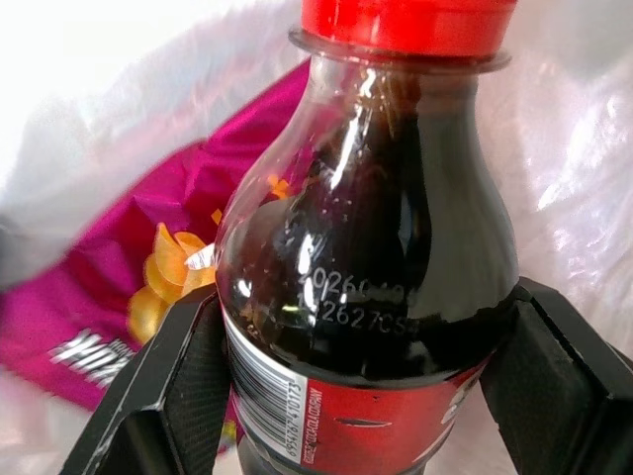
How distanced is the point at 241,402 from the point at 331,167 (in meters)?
0.051

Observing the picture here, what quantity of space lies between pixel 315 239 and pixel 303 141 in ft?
0.057

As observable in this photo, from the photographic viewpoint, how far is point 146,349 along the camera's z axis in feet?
0.225

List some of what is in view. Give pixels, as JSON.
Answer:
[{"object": "cola bottle", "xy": [371, 257]}]

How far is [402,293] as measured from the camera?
0.061m

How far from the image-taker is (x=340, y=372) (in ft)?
0.201

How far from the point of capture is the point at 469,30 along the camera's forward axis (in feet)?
0.175

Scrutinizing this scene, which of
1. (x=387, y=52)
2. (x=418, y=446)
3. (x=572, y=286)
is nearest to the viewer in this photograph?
(x=387, y=52)

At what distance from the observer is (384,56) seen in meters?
0.055

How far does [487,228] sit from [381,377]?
1.21 inches

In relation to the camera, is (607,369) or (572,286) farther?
(572,286)

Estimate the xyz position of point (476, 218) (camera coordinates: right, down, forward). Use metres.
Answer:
(0.027, -0.003, 0.065)

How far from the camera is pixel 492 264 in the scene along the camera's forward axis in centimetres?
6.7

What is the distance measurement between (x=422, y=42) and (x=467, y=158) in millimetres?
20

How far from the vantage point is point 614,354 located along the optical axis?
6.3cm

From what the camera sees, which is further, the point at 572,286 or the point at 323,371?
the point at 572,286

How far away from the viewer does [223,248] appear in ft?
0.243

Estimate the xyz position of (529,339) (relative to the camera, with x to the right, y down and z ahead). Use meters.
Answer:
(0.039, 0.018, 0.070)
